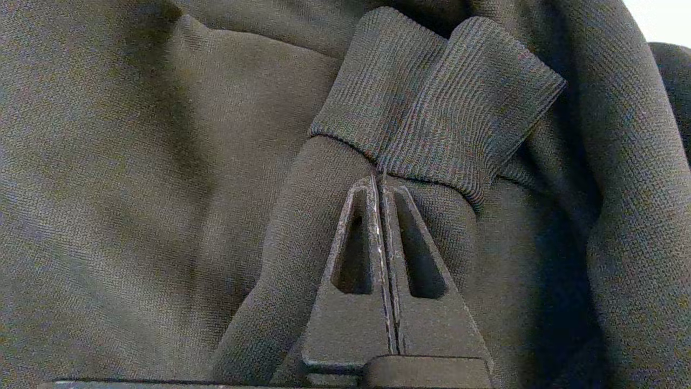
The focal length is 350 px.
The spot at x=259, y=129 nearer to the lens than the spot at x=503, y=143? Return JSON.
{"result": false}

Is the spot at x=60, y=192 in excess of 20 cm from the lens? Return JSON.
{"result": false}

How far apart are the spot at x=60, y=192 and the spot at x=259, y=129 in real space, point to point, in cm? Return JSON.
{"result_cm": 7.3}

